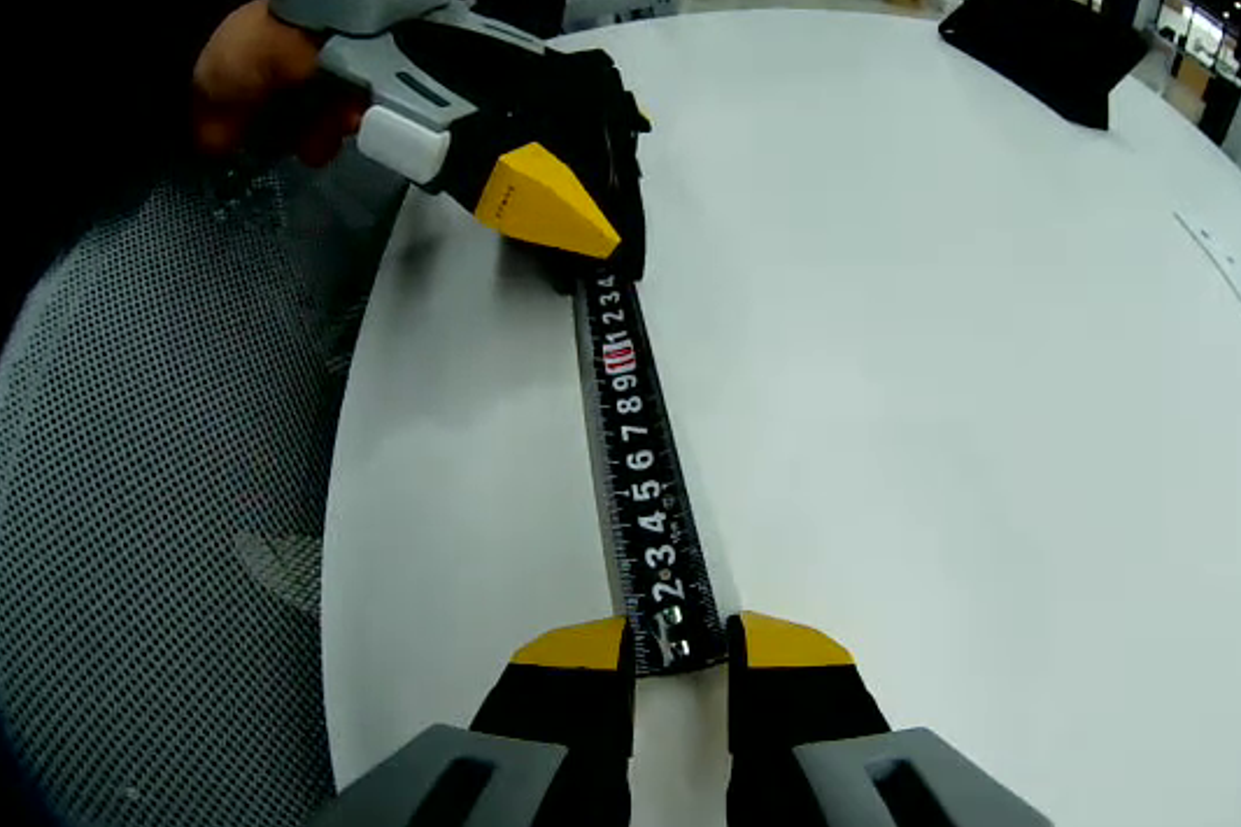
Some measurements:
Q1. Measure the width of the tape measure from the image. In mm, please.
A1. 25 millimetres

Q2. How far off is the tape measure from whoever took this picture? In mm, please.
A2. 118 millimetres

